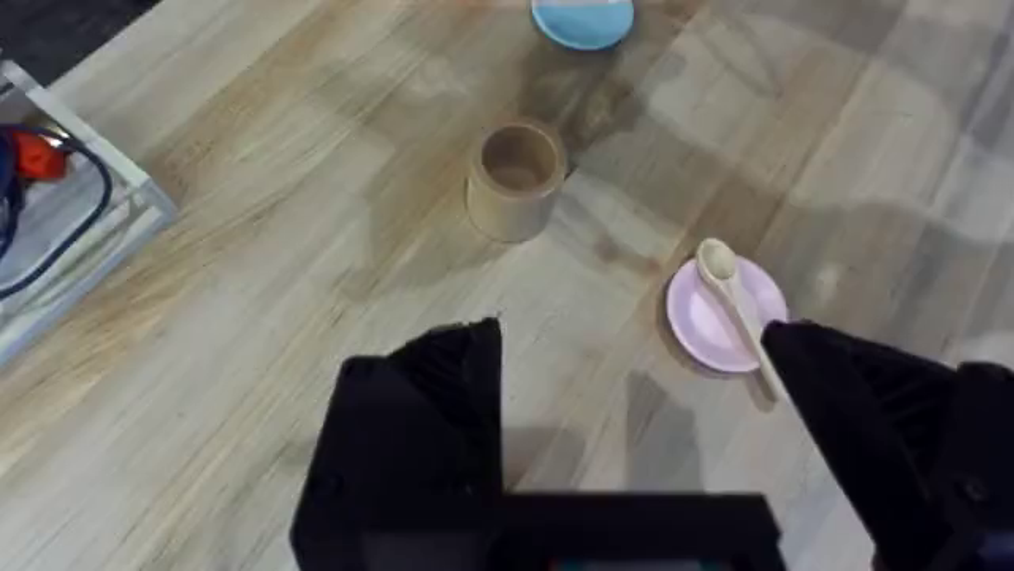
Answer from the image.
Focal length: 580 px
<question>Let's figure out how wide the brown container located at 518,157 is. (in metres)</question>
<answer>0.055 metres</answer>
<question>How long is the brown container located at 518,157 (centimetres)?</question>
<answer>7.7 centimetres</answer>
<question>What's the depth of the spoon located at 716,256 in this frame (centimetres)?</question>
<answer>37.5 centimetres</answer>
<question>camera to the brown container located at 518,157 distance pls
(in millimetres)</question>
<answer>365 millimetres</answer>
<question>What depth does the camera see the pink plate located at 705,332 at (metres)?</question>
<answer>0.371 metres</answer>
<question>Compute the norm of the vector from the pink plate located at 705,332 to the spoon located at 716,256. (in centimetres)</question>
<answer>5.0 centimetres</answer>
